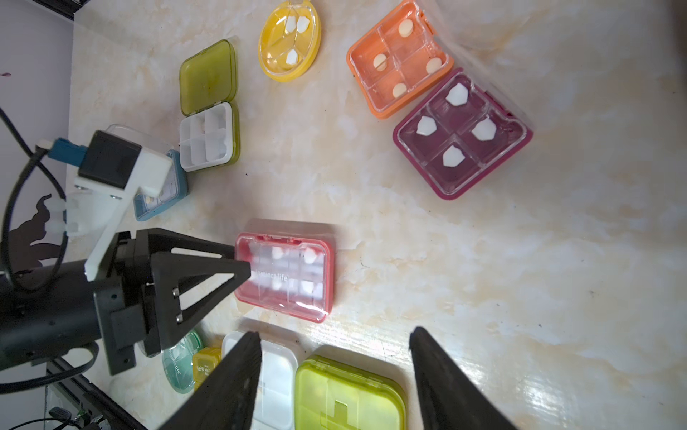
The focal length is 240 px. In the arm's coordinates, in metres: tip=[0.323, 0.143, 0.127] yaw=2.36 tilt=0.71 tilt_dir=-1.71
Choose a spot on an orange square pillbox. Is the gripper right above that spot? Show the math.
Orange square pillbox: at (400, 59)
Where the gripper would land: (403, 287)
Offset right in the image ≈ 0.005 m
Offset up in the image ≈ 0.175 m
Image right, in the arm's axes = (cos(yaw), sin(yaw)) = (cos(2.36), sin(2.36)) = (-0.710, 0.704)
Image up, in the arm's axes = (-sin(yaw), cos(yaw)) = (-0.704, -0.710)
Move = offset right * image right + offset up * image up = 0.005 * (-0.710, 0.704) + 0.175 * (-0.704, -0.710) = (-0.127, -0.121) m
Goal = tip + move = (0.323, 0.143) + (-0.127, -0.121) = (0.196, 0.022) m
Distance to move = sqrt((-0.127)^2 + (-0.121)^2) = 0.175 m
Lined up (within 0.02 m)? 0.175 >= 0.02, so no
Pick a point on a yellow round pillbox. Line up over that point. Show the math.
Yellow round pillbox: at (290, 41)
Where the gripper would land: (403, 287)
Offset right in the image ≈ -0.108 m
Offset up in the image ≈ 0.227 m
Image right, in the arm's axes = (cos(yaw), sin(yaw)) = (cos(2.36), sin(2.36)) = (-0.710, 0.704)
Image up, in the arm's axes = (-sin(yaw), cos(yaw)) = (-0.704, -0.710)
Move = offset right * image right + offset up * image up = -0.108 * (-0.710, 0.704) + 0.227 * (-0.704, -0.710) = (-0.083, -0.237) m
Goal = tip + move = (0.323, 0.143) + (-0.083, -0.237) = (0.240, -0.094) m
Distance to move = sqrt((-0.083)^2 + (-0.237)^2) = 0.251 m
Lined up to begin with (within 0.02 m)? 0.251 >= 0.02, so no
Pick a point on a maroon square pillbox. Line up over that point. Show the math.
Maroon square pillbox: at (461, 134)
Where the gripper would land: (403, 287)
Offset right in the image ≈ 0.047 m
Offset up in the image ≈ 0.109 m
Image right, in the arm's axes = (cos(yaw), sin(yaw)) = (cos(2.36), sin(2.36)) = (-0.710, 0.704)
Image up, in the arm's axes = (-sin(yaw), cos(yaw)) = (-0.704, -0.710)
Move = offset right * image right + offset up * image up = 0.047 * (-0.710, 0.704) + 0.109 * (-0.704, -0.710) = (-0.110, -0.044) m
Goal = tip + move = (0.323, 0.143) + (-0.110, -0.044) = (0.213, 0.099) m
Distance to move = sqrt((-0.110)^2 + (-0.044)^2) = 0.118 m
Lined up to begin with (within 0.02 m)? 0.118 >= 0.02, so no
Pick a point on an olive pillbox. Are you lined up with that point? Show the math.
Olive pillbox: at (208, 111)
Where the gripper would land: (403, 287)
Offset right in the image ≈ -0.227 m
Offset up in the image ≈ 0.179 m
Image right, in the arm's axes = (cos(yaw), sin(yaw)) = (cos(2.36), sin(2.36)) = (-0.710, 0.704)
Image up, in the arm's axes = (-sin(yaw), cos(yaw)) = (-0.704, -0.710)
Move = offset right * image right + offset up * image up = -0.227 * (-0.710, 0.704) + 0.179 * (-0.704, -0.710) = (0.035, -0.287) m
Goal = tip + move = (0.323, 0.143) + (0.035, -0.287) = (0.358, -0.144) m
Distance to move = sqrt(0.035^2 + (-0.287)^2) = 0.289 m
Lined up (within 0.02 m)? 0.289 >= 0.02, so no
